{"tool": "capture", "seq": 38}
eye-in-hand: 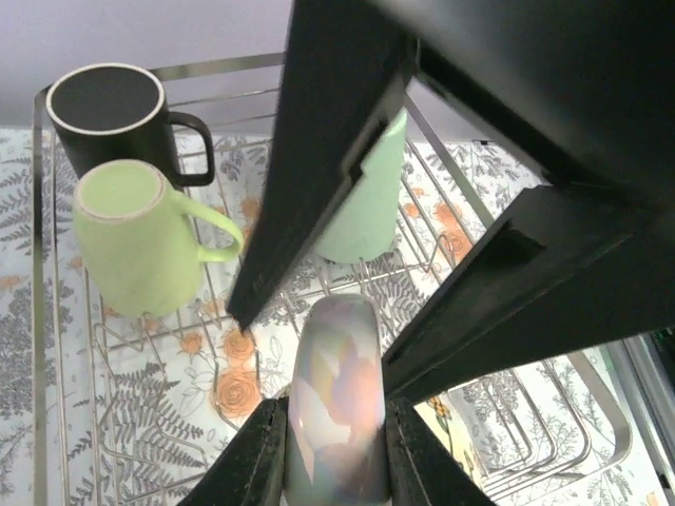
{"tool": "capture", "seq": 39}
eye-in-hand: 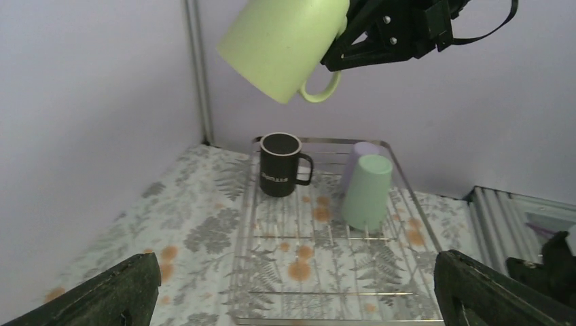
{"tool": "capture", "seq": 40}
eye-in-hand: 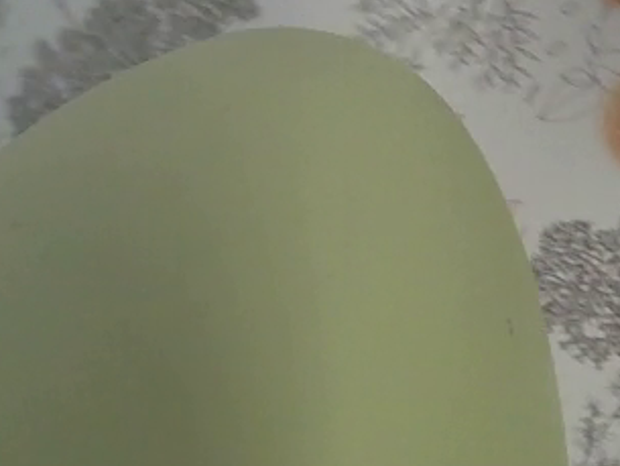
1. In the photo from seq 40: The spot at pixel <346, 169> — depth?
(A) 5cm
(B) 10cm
(B)
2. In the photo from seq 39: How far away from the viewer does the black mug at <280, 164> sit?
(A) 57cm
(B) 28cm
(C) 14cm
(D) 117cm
(A)
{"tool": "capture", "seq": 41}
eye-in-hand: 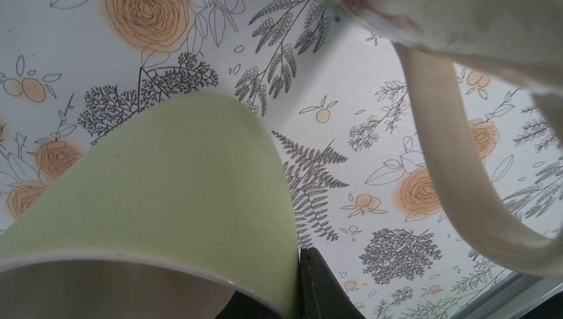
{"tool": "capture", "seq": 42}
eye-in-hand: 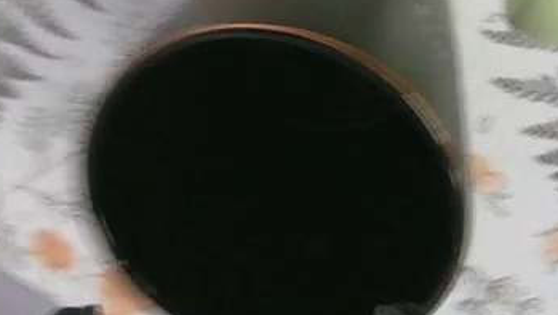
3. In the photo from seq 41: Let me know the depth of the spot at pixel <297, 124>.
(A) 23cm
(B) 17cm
(B)
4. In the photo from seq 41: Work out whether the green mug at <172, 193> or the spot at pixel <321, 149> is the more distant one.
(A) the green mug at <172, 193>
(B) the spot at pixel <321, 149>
(B)
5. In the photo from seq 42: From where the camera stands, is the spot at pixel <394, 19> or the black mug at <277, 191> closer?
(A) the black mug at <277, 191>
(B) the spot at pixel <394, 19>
(B)
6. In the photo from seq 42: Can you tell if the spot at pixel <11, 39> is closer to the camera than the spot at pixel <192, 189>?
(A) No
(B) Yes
(A)
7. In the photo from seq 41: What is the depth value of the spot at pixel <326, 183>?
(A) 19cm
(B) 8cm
(A)
